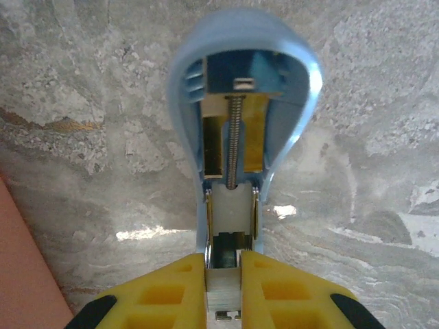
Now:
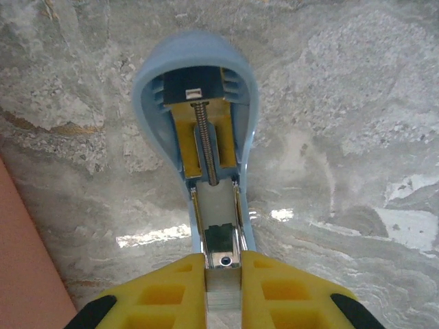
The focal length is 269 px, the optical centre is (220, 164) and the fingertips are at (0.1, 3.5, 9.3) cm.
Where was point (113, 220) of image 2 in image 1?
[114, 224]
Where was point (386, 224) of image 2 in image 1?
[410, 230]
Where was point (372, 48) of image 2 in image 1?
[405, 37]
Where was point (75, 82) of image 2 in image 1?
[71, 73]
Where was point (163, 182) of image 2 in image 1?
[169, 184]
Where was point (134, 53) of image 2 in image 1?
[138, 40]
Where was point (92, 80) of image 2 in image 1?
[90, 70]
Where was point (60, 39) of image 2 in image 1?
[54, 23]
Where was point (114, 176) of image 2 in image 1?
[115, 177]
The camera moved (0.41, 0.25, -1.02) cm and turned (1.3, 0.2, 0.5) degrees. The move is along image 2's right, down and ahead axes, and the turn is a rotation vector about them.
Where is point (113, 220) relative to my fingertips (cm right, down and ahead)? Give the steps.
In image 1: (114, 224)
Lens distortion: small
Without the rotation = (114, 224) rotated by (-1.3, -0.2, -0.5) degrees = (113, 231)
Parallax in y = 231 − 220 = 11 px
Pixels from centre = 231 − 164 = 67 px
Depth = (focal length × move down − pixels from centre × move ahead) ÷ parallax = (269 × 0.25 − 67 × (-1.02)) ÷ 11 = (67.25 − (-68.34)) ÷ 11 = 135.59 ÷ 11 = 12.3 cm
Right of the camera = (x − centre x) × depth ÷ focal length = (113 − 220) × 12.3 ÷ 269 = -4.9 cm
Down from the camera = (y − centre y) × depth ÷ focal length = (220 − 164) × 12.3 ÷ 269 = 2.6 cm
From the fingertips = (right, down, depth) − fingertips = (-4.9, 2.6, 12.3) − (0.1, 3.5, 9.3) = (-5.0, -0.9, 3.0) cm
Between the fingers? no
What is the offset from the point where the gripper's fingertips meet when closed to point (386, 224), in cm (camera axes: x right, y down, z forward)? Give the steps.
In image 1: (410, 230)
Lens distortion: small
Without the rotation = (410, 230) rotated by (-1.3, -0.2, -0.5) degrees = (410, 235)
Parallax in x = 410 − 386 = 24 px
Pixels from centre = 410 − 220 = 190 px
Depth = (focal length × move right − pixels from centre × move ahead) ÷ parallax = (269 × 0.41 − 190 × (-1.02)) ÷ 24 = (110.29 − (-193.8)) ÷ 24 = 304.09 ÷ 24 = 12.7 cm
Right of the camera = (x − centre x) × depth ÷ focal length = (386 − 220) × 12.7 ÷ 269 = 7.8 cm
Down from the camera = (y − centre y) × depth ÷ focal length = (224 − 164) × 12.7 ÷ 269 = 2.8 cm
From the fingertips = (right, down, depth) − fingertips = (7.8, 2.8, 12.7) − (0.1, 3.5, 9.3) = (7.7, -0.7, 3.4) cm
Between the fingers? no
